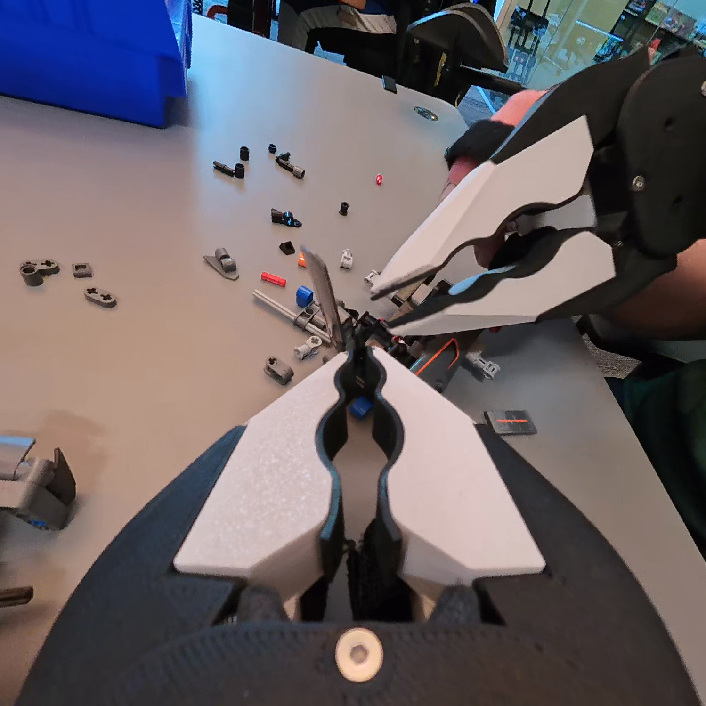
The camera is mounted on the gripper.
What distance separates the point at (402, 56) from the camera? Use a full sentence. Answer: The distance between the lens and the point at (402, 56) is 163.9 cm.
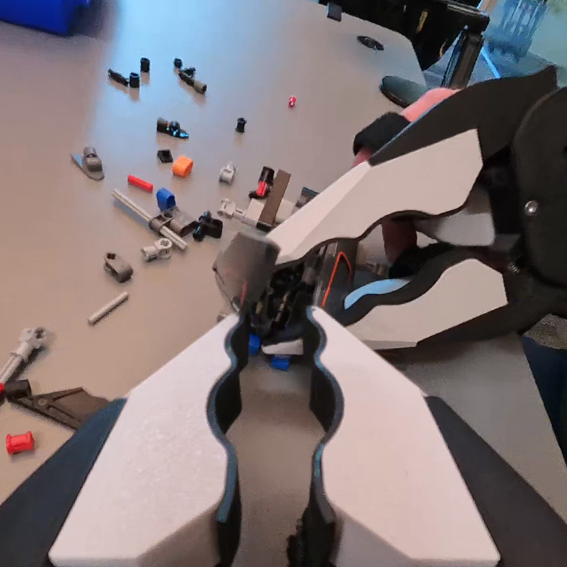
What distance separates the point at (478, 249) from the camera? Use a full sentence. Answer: The distance between the lens and the point at (478, 249) is 18.9 cm.
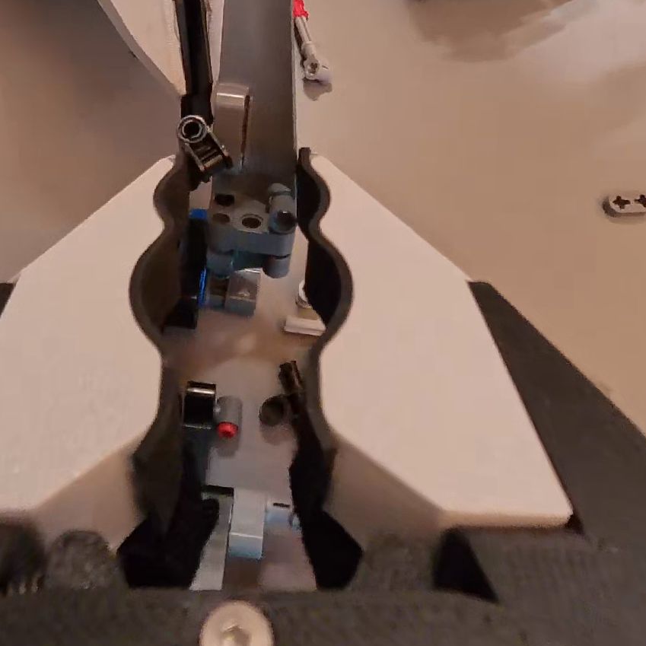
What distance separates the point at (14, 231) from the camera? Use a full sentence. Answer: The distance between the lens and the point at (14, 231) is 18.4 cm.
